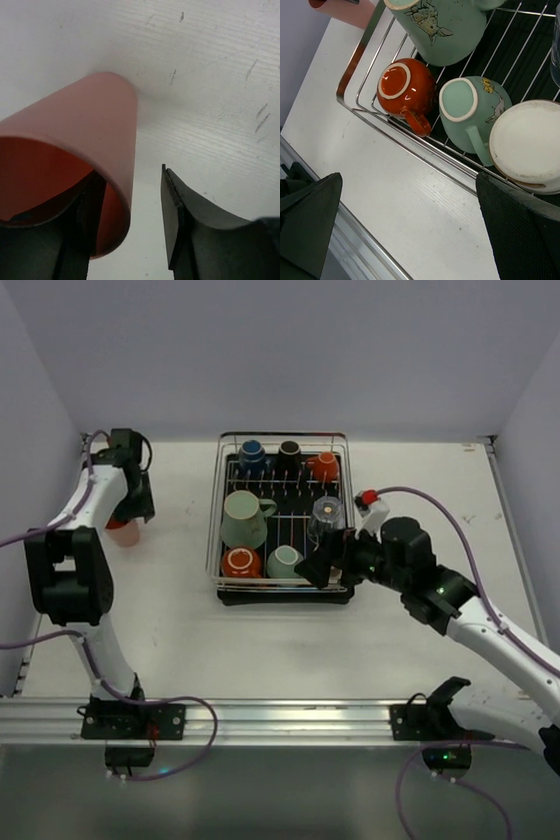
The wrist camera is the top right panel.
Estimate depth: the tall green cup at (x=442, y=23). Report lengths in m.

Around 0.261 m.

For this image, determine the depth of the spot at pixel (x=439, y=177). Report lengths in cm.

Around 36.8 cm.

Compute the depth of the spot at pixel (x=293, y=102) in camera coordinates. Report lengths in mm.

Around 652 mm.

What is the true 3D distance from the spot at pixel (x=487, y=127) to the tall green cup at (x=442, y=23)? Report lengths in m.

Around 0.128 m.

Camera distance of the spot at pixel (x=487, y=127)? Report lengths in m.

Around 0.240 m.

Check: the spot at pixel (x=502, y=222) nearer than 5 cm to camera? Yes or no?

No.

